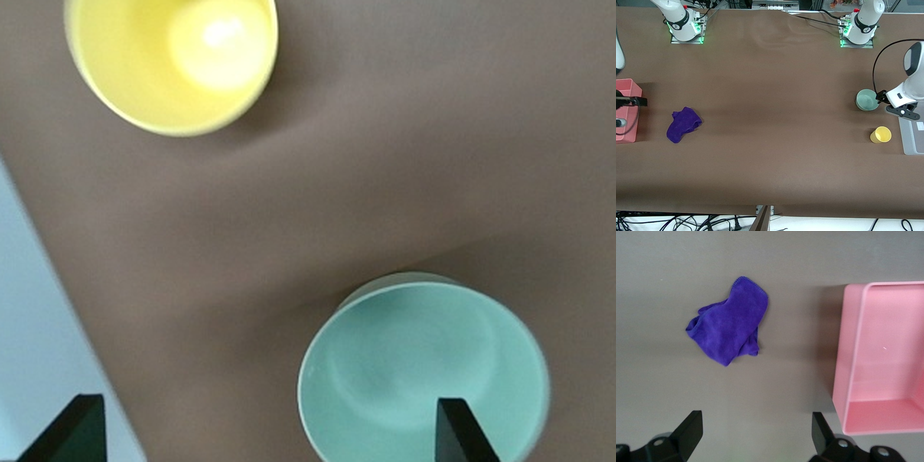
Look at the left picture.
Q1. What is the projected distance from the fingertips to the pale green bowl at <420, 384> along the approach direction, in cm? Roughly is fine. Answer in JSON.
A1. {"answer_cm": 16}

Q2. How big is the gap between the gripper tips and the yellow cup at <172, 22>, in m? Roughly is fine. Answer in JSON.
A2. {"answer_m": 0.19}

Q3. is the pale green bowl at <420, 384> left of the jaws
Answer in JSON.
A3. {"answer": false}

